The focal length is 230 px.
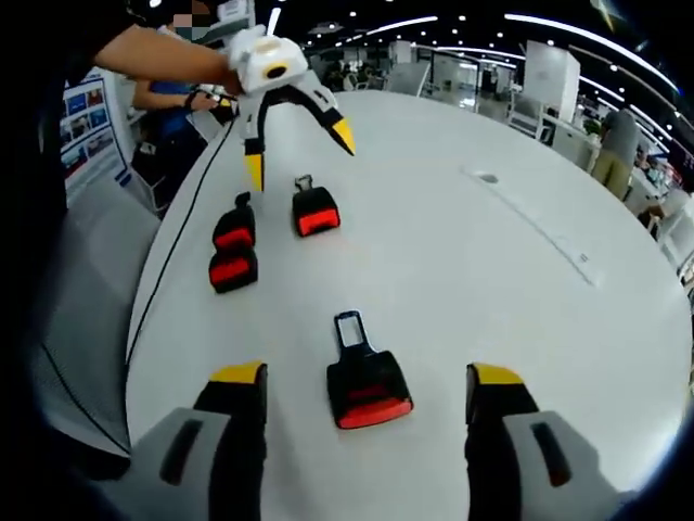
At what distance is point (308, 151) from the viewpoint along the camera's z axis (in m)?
0.453

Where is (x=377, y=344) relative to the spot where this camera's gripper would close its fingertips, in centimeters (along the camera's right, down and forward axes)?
(1.3, 0.0, 4.7)

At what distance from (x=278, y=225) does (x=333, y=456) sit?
10.24 inches

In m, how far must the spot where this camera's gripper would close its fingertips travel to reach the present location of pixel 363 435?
0.055

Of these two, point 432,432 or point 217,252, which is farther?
point 217,252

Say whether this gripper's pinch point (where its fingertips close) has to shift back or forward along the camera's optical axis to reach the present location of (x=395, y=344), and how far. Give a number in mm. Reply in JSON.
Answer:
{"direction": "forward", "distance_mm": 46}

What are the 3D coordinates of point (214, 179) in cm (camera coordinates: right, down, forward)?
(-32.7, -19.9, 42.8)

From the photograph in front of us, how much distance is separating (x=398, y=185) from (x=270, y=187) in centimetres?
21.2

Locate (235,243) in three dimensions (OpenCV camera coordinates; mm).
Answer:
(-134, -25, 230)

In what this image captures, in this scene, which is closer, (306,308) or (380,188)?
(306,308)

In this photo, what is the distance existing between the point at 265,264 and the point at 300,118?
759mm

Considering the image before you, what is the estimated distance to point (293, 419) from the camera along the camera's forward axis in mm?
135

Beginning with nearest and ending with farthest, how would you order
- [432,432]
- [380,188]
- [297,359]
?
[432,432]
[297,359]
[380,188]

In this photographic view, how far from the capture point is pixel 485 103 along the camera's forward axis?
145.27 inches

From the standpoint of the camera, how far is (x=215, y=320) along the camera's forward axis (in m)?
0.193

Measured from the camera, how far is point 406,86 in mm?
1195

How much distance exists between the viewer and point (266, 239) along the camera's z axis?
0.264 m

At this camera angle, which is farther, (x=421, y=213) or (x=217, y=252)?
(x=421, y=213)

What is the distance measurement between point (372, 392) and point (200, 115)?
53.88 inches

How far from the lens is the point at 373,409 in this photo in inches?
4.56

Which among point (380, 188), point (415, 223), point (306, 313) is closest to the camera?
point (306, 313)

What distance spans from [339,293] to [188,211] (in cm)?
36.5

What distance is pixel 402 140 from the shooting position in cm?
46.6

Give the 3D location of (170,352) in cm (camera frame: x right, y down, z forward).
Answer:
(-19.2, 9.0, 16.7)

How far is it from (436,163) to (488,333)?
12.92 inches

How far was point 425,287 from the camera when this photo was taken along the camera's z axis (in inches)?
8.05

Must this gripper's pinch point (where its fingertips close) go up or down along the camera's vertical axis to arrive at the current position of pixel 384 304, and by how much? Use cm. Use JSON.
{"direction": "up", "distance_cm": 2.8}
